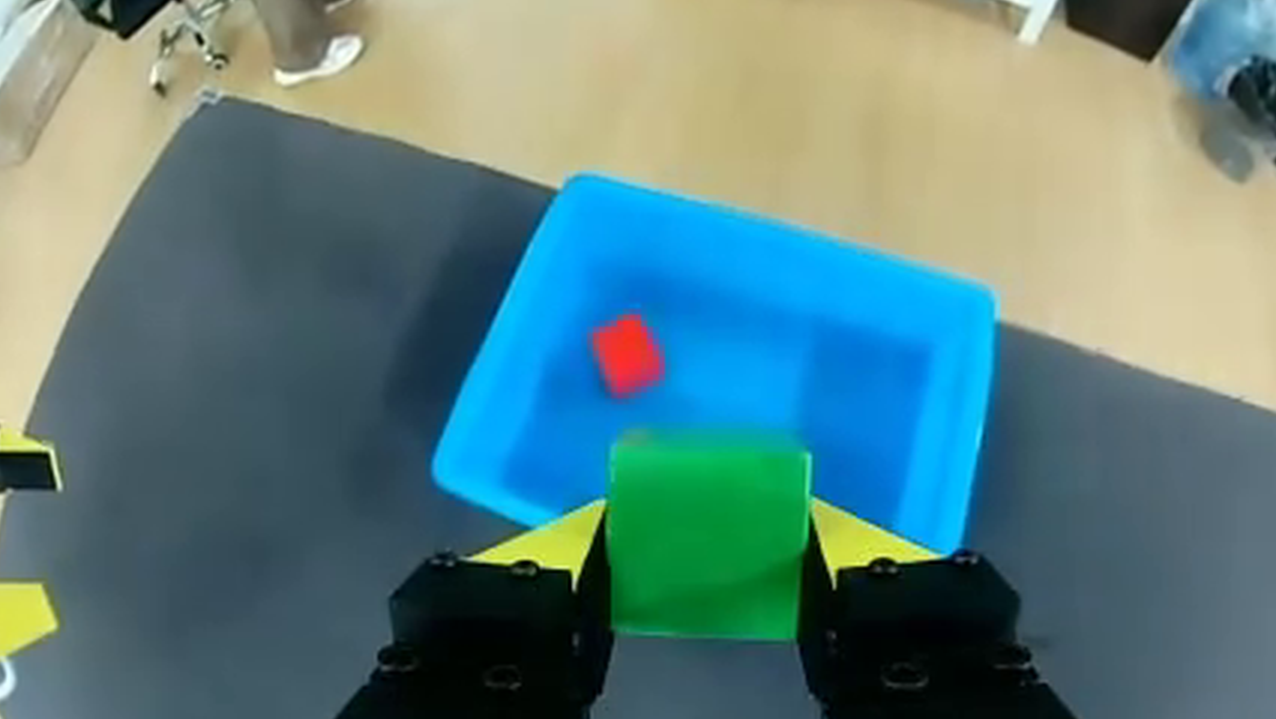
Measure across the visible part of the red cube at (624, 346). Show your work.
Physical size: about 3.8 cm
Edges: (614, 318), (640, 388)
Apparent size = sqrt((640 - 614)^2 + (388 - 318)^2) = 75 px
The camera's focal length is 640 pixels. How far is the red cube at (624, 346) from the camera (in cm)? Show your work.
Distance from the camera = focal length * physical size / apparent size = 640 * 3.8 / 75 = 32.4 cm
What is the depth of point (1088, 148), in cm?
137.4
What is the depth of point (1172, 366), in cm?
112.6
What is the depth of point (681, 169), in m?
1.30
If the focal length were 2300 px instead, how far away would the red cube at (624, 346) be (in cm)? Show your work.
Distance from the camera = focal length * physical size / apparent size = 2300 * 3.8 / 75 = 116.5 cm
